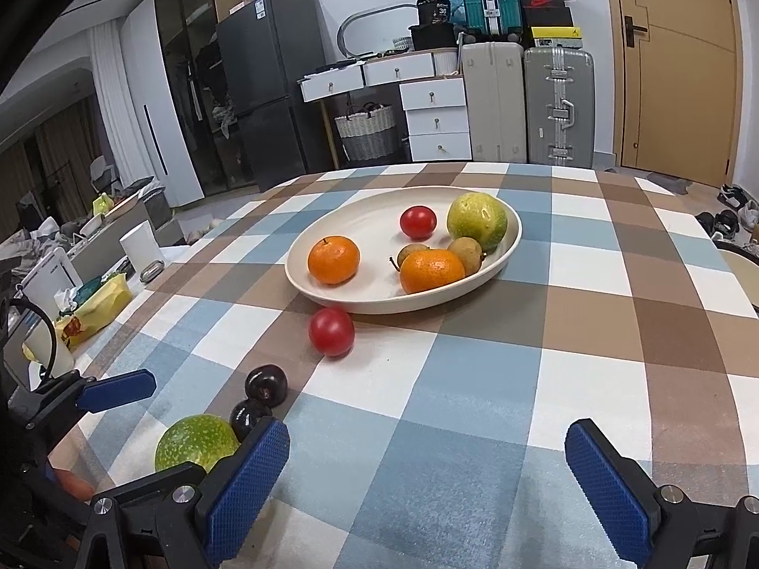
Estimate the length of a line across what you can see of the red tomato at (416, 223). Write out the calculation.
Real span ≈ 3.2 cm
Edges: (400, 223), (436, 223)
Span in the image = 436 - 400 = 36 px
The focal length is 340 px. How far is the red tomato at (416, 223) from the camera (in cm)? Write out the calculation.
Depth = focal length · real span / span in the image = 340 · 3.2 / 36 = 30.2 cm
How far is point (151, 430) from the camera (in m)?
0.17
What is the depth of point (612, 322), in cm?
19.4
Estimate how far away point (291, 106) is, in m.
1.75
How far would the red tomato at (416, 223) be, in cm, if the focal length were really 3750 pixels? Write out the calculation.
Depth = focal length · real span / span in the image = 3750 · 3.2 / 36 = 333.3 cm
